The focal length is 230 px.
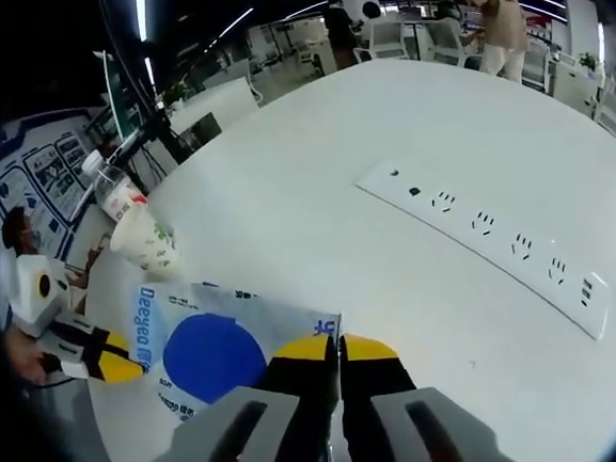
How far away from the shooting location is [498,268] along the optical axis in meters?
0.121

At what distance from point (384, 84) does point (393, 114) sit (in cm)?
18.5

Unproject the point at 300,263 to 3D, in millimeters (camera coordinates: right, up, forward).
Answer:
(-6, -27, 188)

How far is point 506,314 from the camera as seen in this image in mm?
100

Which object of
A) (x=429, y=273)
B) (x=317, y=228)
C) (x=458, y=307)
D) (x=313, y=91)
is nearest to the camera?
(x=458, y=307)

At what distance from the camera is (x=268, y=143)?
1.191 feet

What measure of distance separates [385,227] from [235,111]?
1.912 meters

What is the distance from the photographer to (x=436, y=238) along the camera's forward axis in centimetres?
15.7

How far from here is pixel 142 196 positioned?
9.55 inches

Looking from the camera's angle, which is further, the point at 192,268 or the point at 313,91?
the point at 313,91

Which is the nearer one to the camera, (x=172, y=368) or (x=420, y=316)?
(x=420, y=316)

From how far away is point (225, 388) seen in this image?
0.128 metres

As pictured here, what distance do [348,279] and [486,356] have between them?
4.59 inches

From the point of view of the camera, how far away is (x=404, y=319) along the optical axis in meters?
0.131

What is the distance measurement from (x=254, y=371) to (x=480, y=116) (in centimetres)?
42.4

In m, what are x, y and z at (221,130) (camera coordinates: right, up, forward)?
(-0.751, 0.845, 1.682)

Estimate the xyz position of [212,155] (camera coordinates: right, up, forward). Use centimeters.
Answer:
(-20.6, 16.1, 43.3)

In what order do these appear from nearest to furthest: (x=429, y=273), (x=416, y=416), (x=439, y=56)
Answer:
1. (x=416, y=416)
2. (x=429, y=273)
3. (x=439, y=56)

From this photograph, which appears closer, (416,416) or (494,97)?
(416,416)

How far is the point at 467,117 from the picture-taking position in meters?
0.245

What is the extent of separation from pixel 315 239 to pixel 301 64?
14.964 ft

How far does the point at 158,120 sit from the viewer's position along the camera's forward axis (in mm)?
480

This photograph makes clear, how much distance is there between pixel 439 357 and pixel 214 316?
0.168 meters
